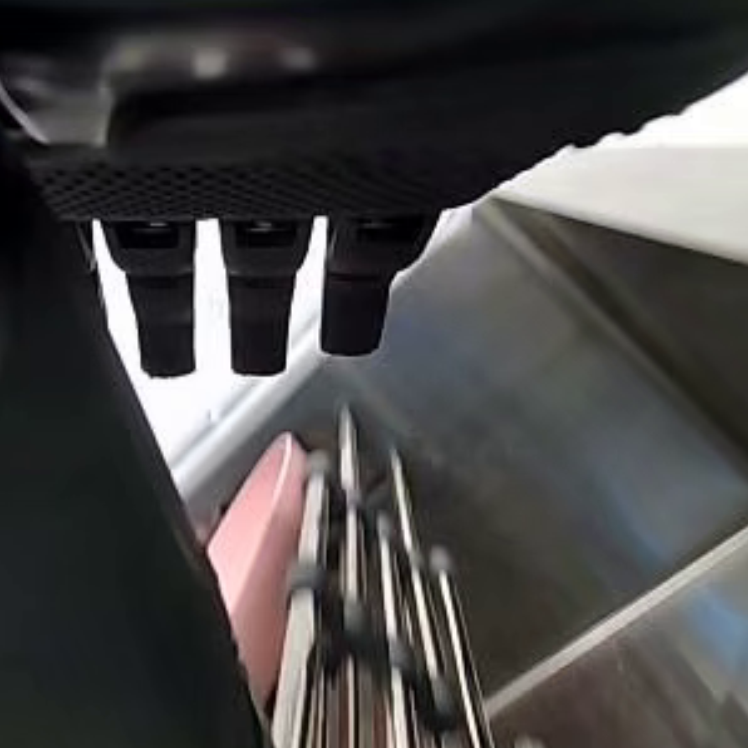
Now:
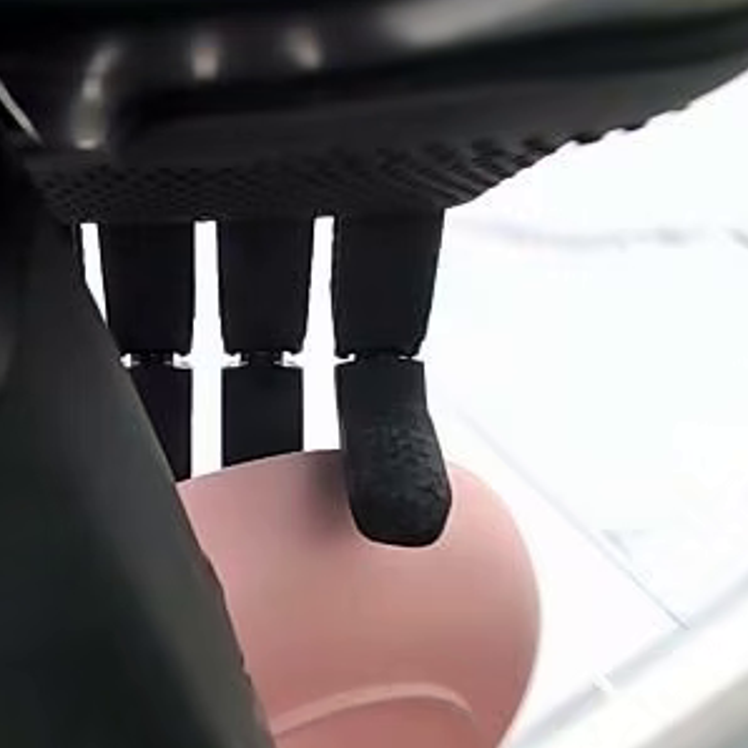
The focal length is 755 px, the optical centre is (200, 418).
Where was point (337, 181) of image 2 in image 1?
on the gripper
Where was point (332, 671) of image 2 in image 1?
out of view
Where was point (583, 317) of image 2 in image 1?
hidden
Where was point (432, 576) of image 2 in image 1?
out of view
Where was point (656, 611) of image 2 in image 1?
hidden
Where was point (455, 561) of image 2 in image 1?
out of view
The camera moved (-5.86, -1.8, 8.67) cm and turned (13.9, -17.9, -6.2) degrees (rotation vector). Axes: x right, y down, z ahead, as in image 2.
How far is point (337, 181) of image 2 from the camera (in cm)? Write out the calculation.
Same point in image 1: it moves with the camera, so can't triangulate
Depth ~ 7.9 cm
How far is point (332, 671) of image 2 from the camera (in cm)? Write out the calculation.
Same point in image 1: out of view, so can't triangulate
Depth ~ 12.1 cm
